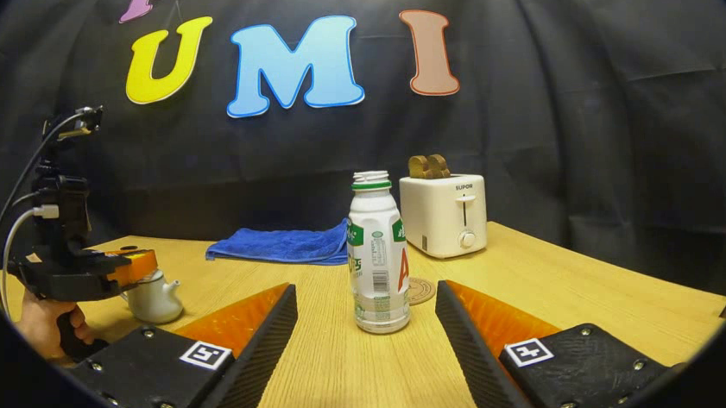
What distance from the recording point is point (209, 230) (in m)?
0.670

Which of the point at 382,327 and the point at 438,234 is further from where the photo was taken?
the point at 438,234

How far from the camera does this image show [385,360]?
224mm

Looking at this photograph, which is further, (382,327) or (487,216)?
(487,216)

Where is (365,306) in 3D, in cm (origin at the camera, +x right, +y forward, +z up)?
(0.3, 27.1, -12.3)

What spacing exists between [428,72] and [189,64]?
0.674m

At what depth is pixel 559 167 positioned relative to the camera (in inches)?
22.18

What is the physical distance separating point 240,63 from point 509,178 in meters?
0.802

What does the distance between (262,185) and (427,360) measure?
57.2 centimetres

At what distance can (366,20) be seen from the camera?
600 millimetres

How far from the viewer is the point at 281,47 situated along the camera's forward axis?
1.900 ft

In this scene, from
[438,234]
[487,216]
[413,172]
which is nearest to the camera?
[438,234]

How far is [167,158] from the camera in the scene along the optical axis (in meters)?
0.610

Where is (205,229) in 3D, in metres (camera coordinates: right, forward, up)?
(-0.432, 0.668, -0.091)

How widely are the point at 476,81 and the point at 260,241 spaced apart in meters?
0.730

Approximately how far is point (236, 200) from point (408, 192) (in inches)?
16.92

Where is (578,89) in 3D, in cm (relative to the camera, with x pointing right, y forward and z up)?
(54.1, 46.7, 29.8)

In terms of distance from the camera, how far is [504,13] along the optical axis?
56.6cm

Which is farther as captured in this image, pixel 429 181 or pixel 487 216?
pixel 487 216

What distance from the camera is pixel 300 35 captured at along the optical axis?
58.8 centimetres

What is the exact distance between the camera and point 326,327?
29.3 cm

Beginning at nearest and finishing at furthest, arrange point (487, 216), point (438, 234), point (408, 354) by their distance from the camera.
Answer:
point (408, 354) < point (438, 234) < point (487, 216)

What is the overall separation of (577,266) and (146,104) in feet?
3.601
